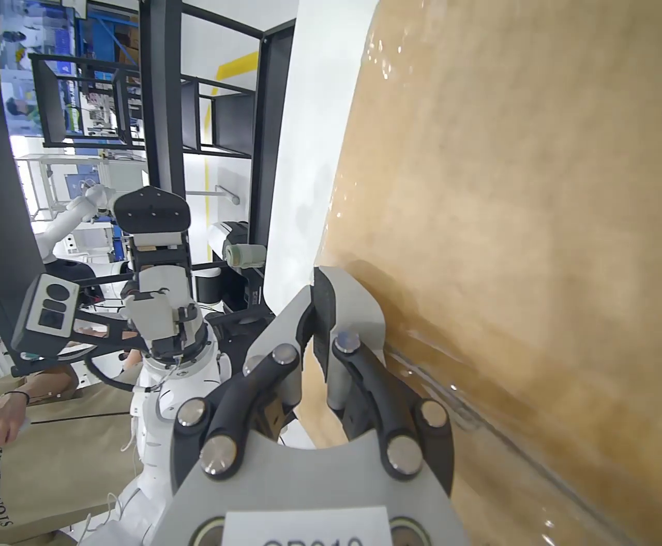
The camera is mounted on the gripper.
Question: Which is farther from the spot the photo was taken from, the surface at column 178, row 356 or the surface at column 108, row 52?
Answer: surface at column 108, row 52

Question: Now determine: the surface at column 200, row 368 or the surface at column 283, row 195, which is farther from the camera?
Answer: surface at column 283, row 195

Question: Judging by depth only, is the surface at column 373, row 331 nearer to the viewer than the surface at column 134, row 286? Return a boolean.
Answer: True

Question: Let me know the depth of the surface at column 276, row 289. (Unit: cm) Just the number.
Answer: 53.2

